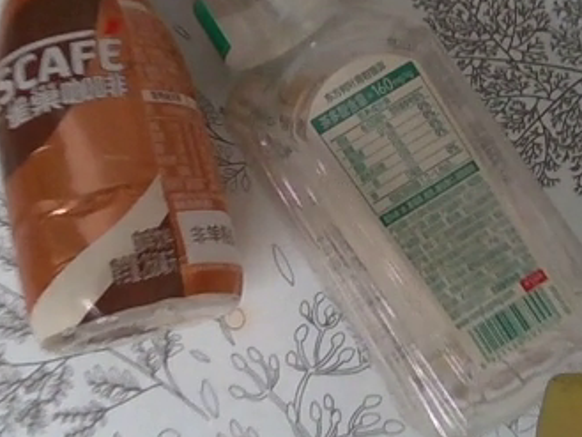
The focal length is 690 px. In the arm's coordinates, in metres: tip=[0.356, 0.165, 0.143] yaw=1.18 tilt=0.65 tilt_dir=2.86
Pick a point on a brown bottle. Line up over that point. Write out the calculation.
Brown bottle: at (124, 243)
Spot straight below the gripper: (234, 346)
Gap right in the image ≈ -0.023 m
Gap up in the image ≈ 0.029 m
Image right, in the arm's axes = (cos(yaw), sin(yaw)) = (cos(1.18), sin(1.18)) = (0.381, 0.925)
Image up, in the arm's axes = (-sin(yaw), cos(yaw)) = (-0.925, 0.381)
Move = gap right * image right + gap up * image up = -0.023 * (0.381, 0.925) + 0.029 * (-0.925, 0.381) = (-0.036, -0.010) m
Goal = tip + move = (0.356, 0.165) + (-0.036, -0.010) = (0.320, 0.155) m
Distance to move = sqrt((-0.036)^2 + (-0.010)^2) = 0.037 m
Lined up before moving (within 0.02 m)? 0.037 >= 0.02, so no
